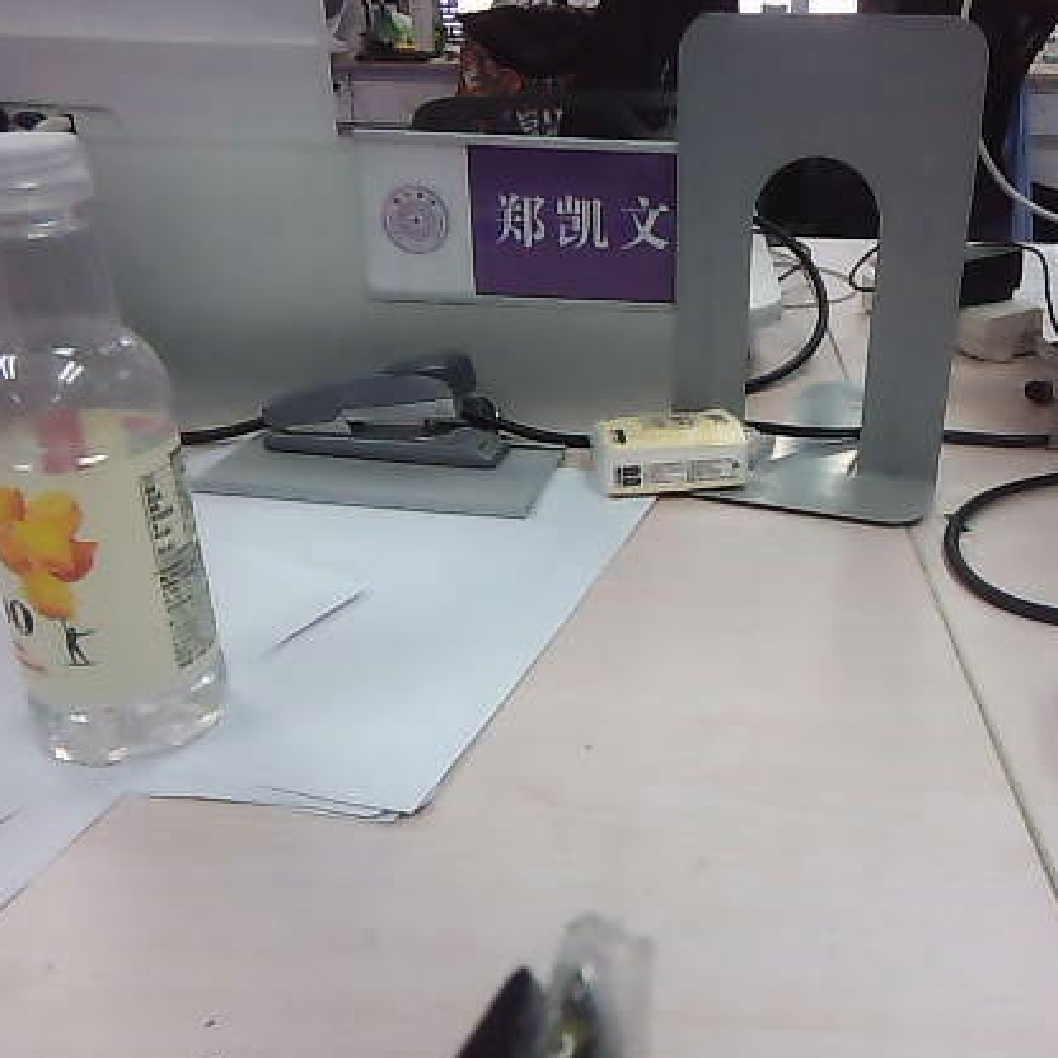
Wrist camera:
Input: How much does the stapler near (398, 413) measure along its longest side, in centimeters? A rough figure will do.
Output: Approximately 11 centimeters
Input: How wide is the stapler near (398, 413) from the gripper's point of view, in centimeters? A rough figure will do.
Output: Approximately 5 centimeters
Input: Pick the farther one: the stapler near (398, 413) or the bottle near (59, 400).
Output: The stapler
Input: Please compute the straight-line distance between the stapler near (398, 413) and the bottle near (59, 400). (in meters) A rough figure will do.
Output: Approximately 0.29 meters
